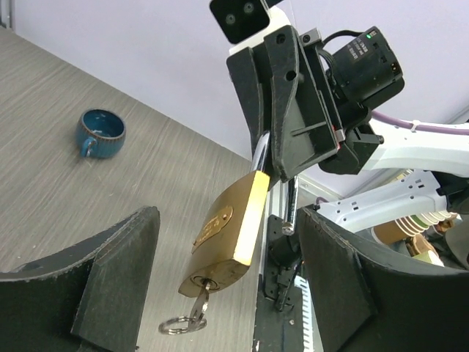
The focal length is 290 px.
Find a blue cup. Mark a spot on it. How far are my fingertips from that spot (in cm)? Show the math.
Where the fingertips would meet: pixel (228, 212), depth ≈ 14.9 cm
Blue cup: pixel (106, 139), depth ≈ 50.9 cm
Forward = object depth - fingertip depth = 50.9 - 14.9 = 36.0 cm
Right of the fingertips ≈ -22.5 cm
Down from the fingertips ≈ -8.5 cm
Total distance = sqrt(forward^2 + right^2 + down^2) = sqrt(36.0^2 + (-22.5)^2 + (-8.5)^2) = 43.3 cm
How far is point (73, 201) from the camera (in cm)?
47.4
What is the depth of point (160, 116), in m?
0.716
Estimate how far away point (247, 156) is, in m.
0.820
